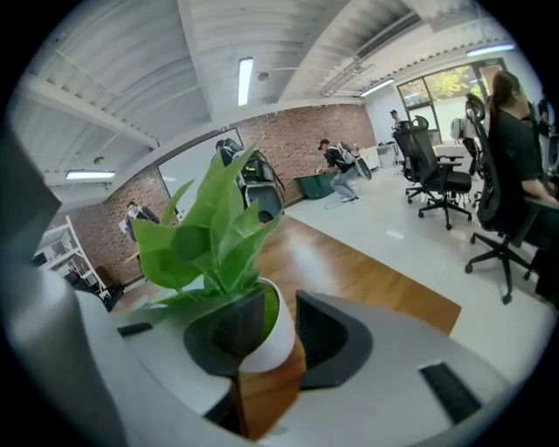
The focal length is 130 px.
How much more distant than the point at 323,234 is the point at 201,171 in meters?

About 1.30 metres

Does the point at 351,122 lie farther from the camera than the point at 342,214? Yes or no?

Yes

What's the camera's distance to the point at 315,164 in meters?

About 3.64 metres

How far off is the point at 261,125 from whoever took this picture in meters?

About 2.97 metres

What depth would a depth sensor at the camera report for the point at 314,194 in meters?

About 3.33 metres

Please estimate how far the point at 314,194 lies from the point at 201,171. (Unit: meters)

About 2.64 metres

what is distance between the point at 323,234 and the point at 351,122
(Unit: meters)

About 5.48 metres

